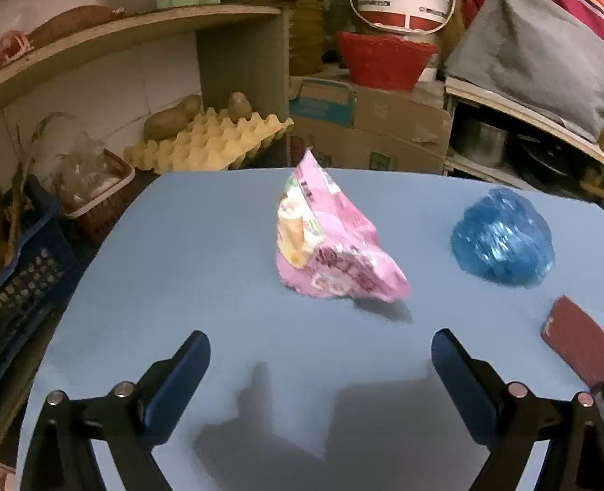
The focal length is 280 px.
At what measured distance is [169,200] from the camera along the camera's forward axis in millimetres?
285

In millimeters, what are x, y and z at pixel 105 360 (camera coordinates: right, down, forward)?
(-143, 81, 152)

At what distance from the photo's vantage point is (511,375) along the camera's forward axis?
132 millimetres

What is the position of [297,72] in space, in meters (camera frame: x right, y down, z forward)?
(-0.018, -0.433, 0.609)

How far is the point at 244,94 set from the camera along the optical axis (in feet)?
1.930

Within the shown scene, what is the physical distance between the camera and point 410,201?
0.854ft

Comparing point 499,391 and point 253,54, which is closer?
point 499,391

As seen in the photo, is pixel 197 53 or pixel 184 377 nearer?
pixel 184 377

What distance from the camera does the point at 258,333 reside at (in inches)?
6.75

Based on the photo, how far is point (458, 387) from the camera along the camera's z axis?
7.7 cm

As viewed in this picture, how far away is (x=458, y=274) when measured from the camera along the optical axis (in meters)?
0.197

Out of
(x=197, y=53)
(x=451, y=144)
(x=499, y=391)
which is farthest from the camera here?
(x=451, y=144)

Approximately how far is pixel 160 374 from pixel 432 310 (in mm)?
170

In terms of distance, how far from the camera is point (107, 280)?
20.7cm

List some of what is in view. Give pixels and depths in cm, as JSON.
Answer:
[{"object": "blue table", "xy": [208, 260], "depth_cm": 21.8}]

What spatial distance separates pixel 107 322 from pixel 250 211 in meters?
0.162

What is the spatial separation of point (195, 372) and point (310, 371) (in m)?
0.079

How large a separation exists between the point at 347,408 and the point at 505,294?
0.154 m
